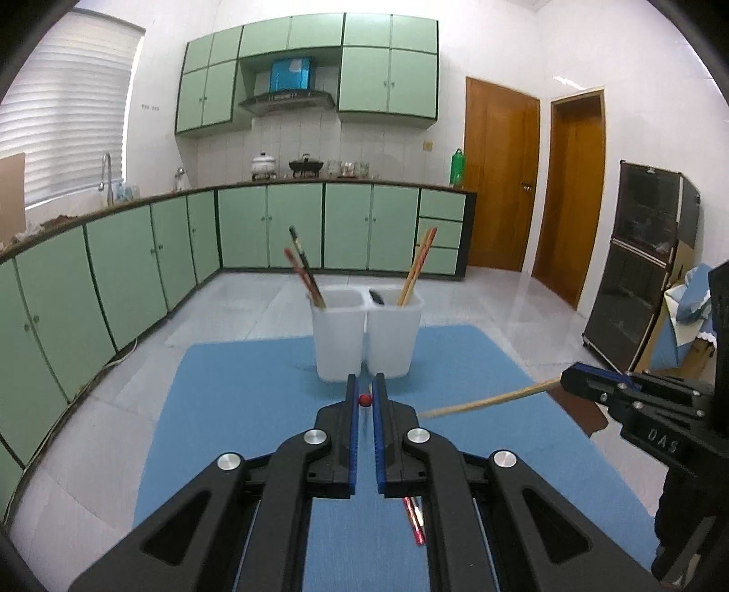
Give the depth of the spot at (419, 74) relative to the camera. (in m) 1.58
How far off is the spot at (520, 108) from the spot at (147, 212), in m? 3.27
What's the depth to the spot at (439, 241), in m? 2.12
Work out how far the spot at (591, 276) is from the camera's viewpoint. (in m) 1.69
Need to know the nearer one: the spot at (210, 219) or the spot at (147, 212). spot at (147, 212)
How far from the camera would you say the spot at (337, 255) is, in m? 2.21
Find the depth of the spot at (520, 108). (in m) 1.94
